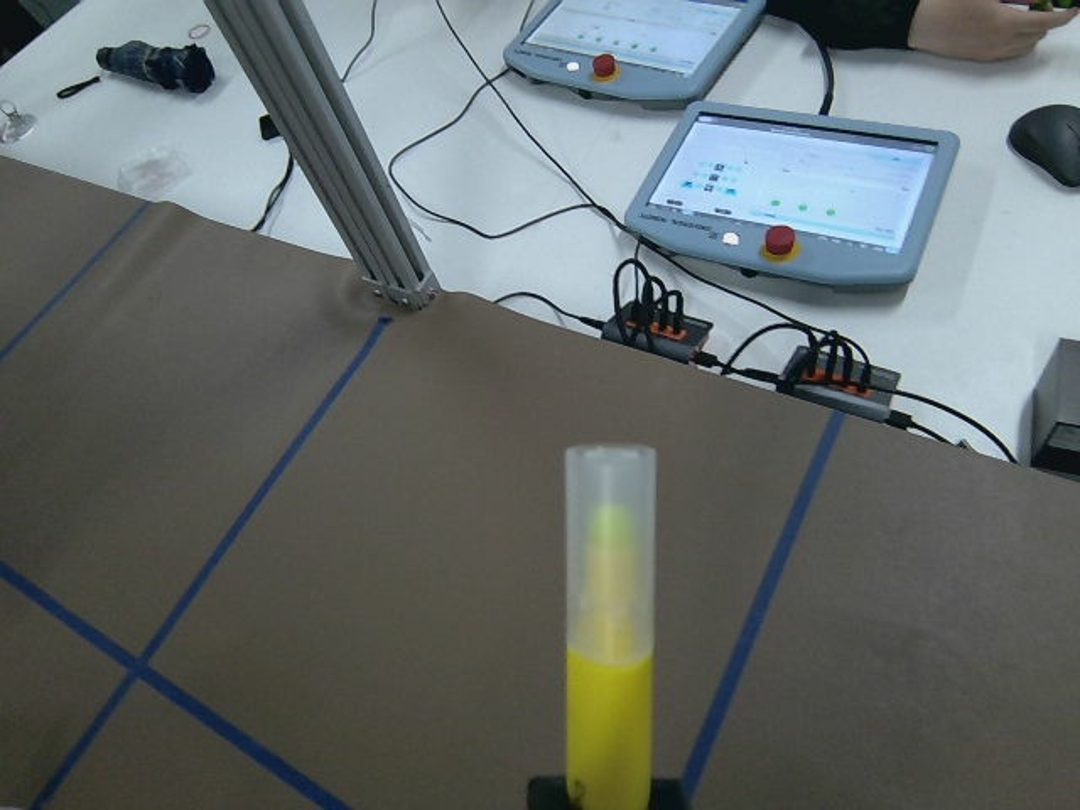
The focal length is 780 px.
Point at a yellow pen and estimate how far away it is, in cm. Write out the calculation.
Pixel: (610, 476)
Endpoints: (567, 627), (652, 627)
Apparent span = 652 - 567 = 85 px
Physical span ≈ 1.5 cm
Depth = focal length * physical span / apparent span = 780 * 1.5 / 85 = 13.8 cm
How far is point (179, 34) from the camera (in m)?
1.525
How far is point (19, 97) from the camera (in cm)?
147.6
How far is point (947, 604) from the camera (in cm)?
49.1
